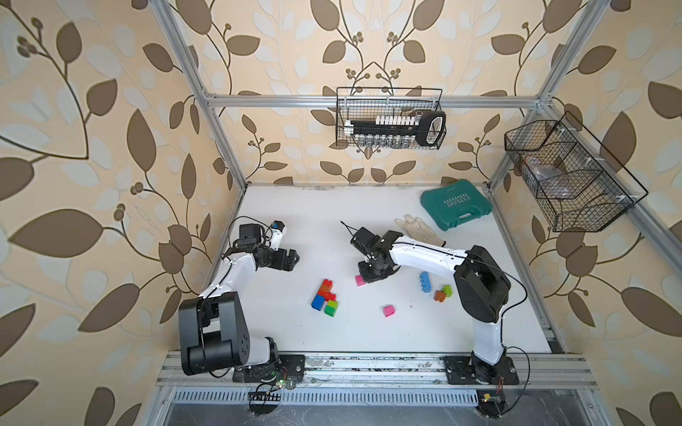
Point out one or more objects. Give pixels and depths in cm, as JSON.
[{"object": "dark blue lego brick", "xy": [318, 302], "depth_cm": 87.9}, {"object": "dark green lego brick", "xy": [329, 310], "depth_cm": 84.5}, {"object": "green plastic tool case", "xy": [450, 203], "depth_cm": 109.0}]
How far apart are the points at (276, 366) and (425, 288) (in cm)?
52.0
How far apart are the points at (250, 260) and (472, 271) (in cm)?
48.8
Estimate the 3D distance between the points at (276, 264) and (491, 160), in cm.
99.9
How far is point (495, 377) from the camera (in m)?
0.652
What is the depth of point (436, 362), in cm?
77.5
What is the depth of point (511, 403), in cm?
70.7
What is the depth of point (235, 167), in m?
1.168
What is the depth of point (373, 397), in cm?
71.7
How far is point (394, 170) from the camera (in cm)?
120.9
